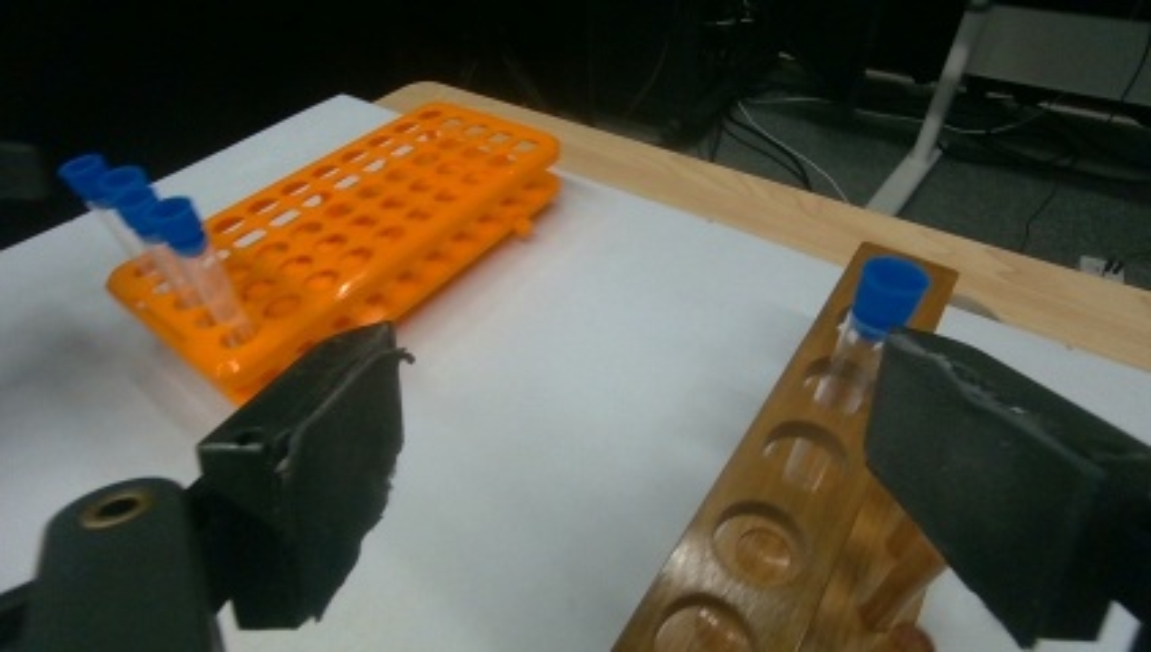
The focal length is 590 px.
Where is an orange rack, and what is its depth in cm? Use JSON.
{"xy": [362, 232], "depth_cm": 31.8}
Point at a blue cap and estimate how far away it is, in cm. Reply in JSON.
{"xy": [894, 281], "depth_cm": 15.3}
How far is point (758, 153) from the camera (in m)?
1.668
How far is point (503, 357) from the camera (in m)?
0.313
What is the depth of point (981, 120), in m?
1.640
